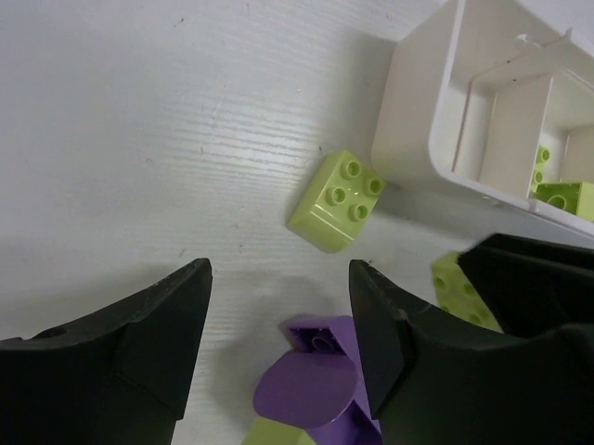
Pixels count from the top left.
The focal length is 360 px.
**Question:** How far away from the viewer does the purple lego at (x=320, y=380) sit? (in centimeters) No need to be exact. Digits only.
**Answer:** 16

**Question:** Looking at this photo, is pixel (x=391, y=177) or pixel (x=70, y=125) farther from where the picture was taken?
**Answer:** pixel (x=391, y=177)

**Question:** How much deeper does pixel (x=497, y=247) sit in the image than pixel (x=384, y=417)? (in centimeters) No need to be exact. Digits only.
**Answer:** 8

